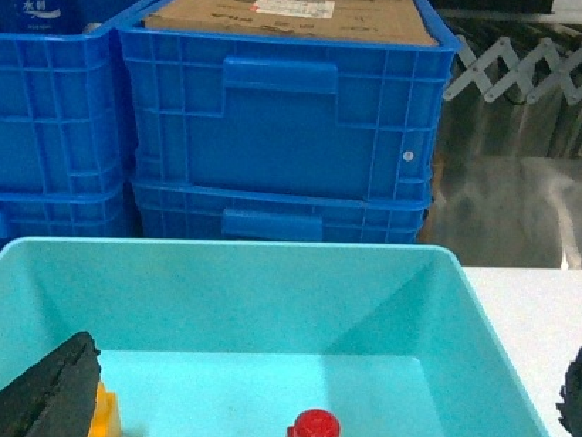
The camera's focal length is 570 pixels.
Q1. Report the point-to-point distance between the blue box at 229,285 and the surface at 366,382. (Unit: cm)
A1. about 12 cm

Q2. I need to know: is the surface at 22,138 nearer the camera than the blue box at 229,285 is? Yes or no?
A2. no

Q3. Tell me the distance between the surface at 281,74 and the surface at 22,138. (Unit: cm)
A3. about 25 cm

Q4. Report the depth value at the surface at 511,429. (Unit: cm)
A4. about 29 cm

Q5. Compare the surface at 2,126 with the surface at 366,382: which one is closer to the camera?
A5. the surface at 366,382

Q6. What's the distance from my viewpoint to the surface at 454,315? (Unit: cm)
A6. about 38 cm

